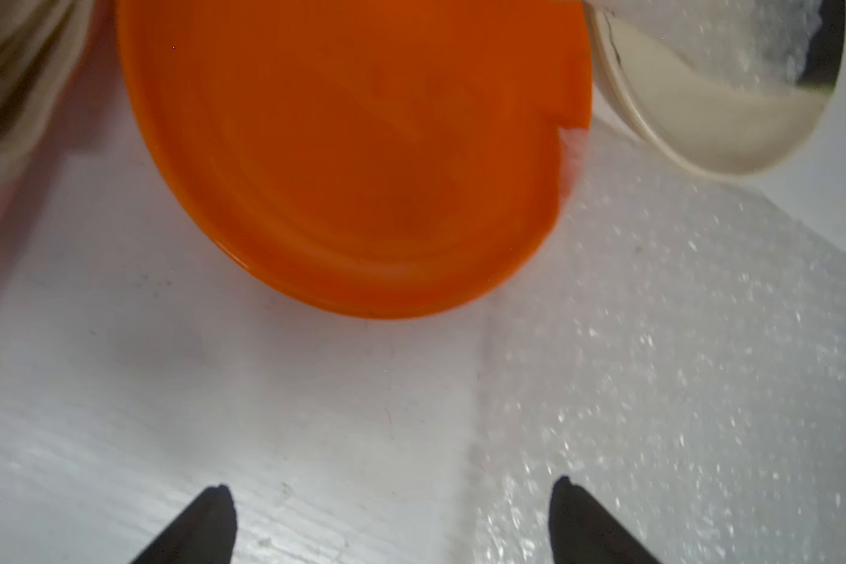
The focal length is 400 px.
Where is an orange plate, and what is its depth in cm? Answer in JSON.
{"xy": [347, 133], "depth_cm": 13.6}
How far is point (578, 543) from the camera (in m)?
0.080
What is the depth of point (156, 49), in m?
0.108
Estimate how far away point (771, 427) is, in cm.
21.1
